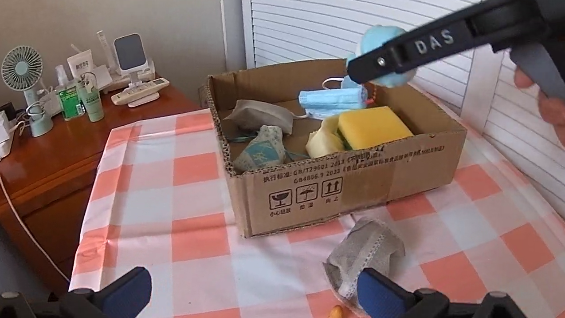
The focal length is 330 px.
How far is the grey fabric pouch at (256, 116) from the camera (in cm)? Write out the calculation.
Real size ≈ 7.8 cm
Endpoints: (231, 112), (293, 122)
Apparent size = √((293 − 231)² + (122 − 112)²) = 63 px
Depth = focal length × real size ÷ apparent size = 330 × 7.8 ÷ 63 = 40.9 cm
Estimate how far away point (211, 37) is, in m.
0.980
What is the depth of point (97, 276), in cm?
28.0
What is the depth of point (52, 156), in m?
0.560
